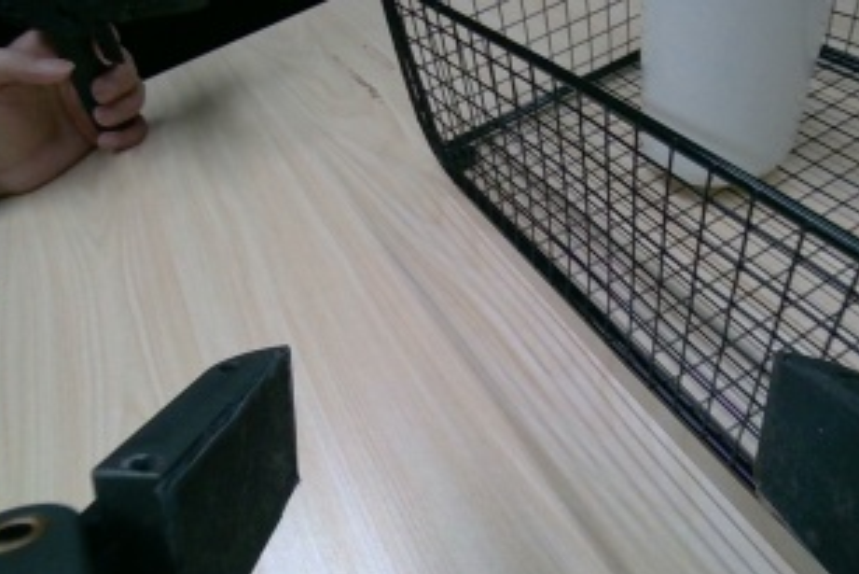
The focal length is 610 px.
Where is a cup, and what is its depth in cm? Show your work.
Pixel: (728, 71)
Endpoints: (642, 88), (807, 88)
Apparent size = 807 - 642 = 165 px
Physical size ≈ 6.2 cm
Distance from the camera = focal length · physical size / apparent size = 610 · 6.2 / 165 = 22.9 cm
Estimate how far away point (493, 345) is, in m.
0.252
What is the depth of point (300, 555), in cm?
21.0
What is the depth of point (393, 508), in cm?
21.4
